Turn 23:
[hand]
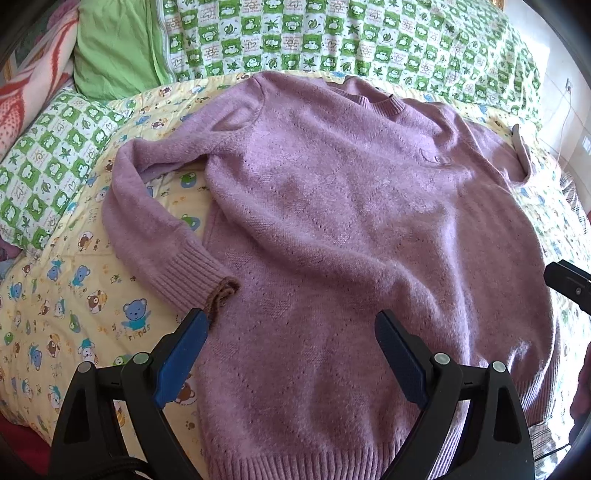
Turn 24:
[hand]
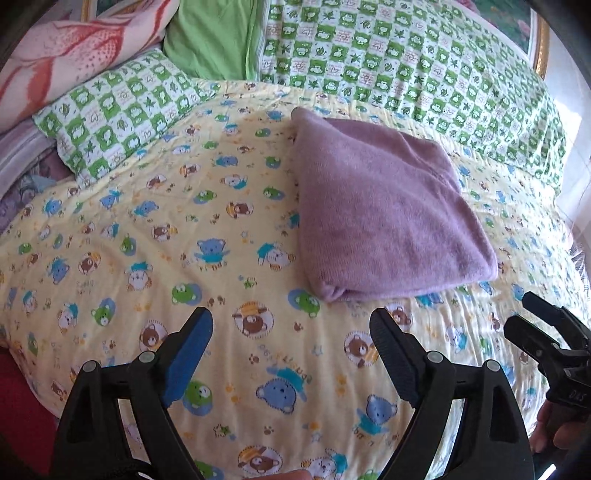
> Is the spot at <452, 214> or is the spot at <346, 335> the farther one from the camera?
Farther: the spot at <452, 214>
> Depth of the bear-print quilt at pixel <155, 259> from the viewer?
Close to 19.9cm.
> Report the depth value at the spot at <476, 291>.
Somewhere near 22.4cm.
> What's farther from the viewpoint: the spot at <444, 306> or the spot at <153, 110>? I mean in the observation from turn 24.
That's the spot at <153, 110>.
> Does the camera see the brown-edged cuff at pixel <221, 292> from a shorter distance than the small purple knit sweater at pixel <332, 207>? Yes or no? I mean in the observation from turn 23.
Yes
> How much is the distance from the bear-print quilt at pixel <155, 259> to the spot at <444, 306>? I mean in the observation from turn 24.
Best guess: 31.1cm.
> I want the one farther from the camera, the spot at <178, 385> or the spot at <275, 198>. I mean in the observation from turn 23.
The spot at <275, 198> is farther.
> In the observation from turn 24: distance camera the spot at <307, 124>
I'd say 28.4cm.
